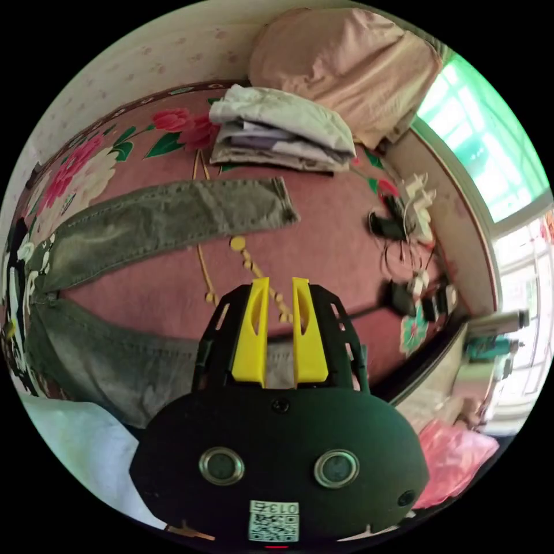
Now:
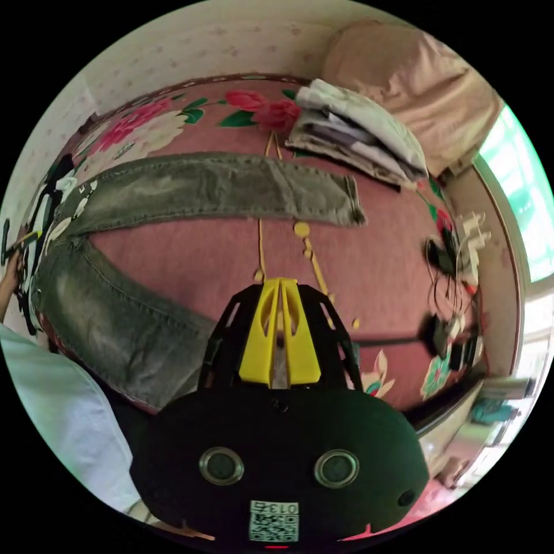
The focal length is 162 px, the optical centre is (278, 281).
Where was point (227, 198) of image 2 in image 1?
[165, 232]
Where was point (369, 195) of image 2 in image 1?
[300, 189]
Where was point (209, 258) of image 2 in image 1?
[164, 293]
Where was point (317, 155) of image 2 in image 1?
[242, 164]
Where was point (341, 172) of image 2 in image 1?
[269, 175]
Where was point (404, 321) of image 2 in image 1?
[359, 295]
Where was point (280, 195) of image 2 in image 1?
[211, 217]
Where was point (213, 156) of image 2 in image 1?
[146, 191]
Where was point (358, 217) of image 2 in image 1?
[290, 216]
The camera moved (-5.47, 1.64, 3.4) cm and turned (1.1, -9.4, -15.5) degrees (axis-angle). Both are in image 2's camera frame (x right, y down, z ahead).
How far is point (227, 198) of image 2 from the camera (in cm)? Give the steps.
In image 1: (165, 232)
Lens distortion: too large to triangulate
Depth ~ 30.6 cm
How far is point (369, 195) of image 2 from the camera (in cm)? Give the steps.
In image 1: (300, 189)
Lens distortion: too large to triangulate
Depth ~ 37.1 cm
